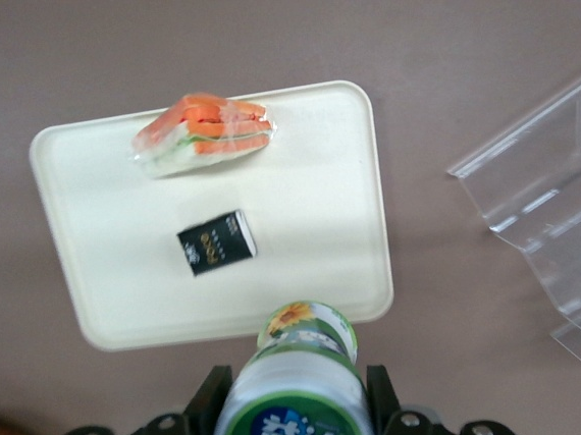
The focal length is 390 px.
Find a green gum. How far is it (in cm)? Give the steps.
Position in the image: (297, 409)
Edge pixels: (228, 395), (365, 395)
Size in the image = 365 - 228 = 137 px
True size ≈ 4.5 cm
Depth = focal length · true size / size in the image = 390 · 4.5 / 137 = 12.8 cm
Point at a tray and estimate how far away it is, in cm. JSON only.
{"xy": [119, 295], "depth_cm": 47.5}
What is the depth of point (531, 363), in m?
0.47
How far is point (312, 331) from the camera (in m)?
0.17
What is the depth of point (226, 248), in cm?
42.6
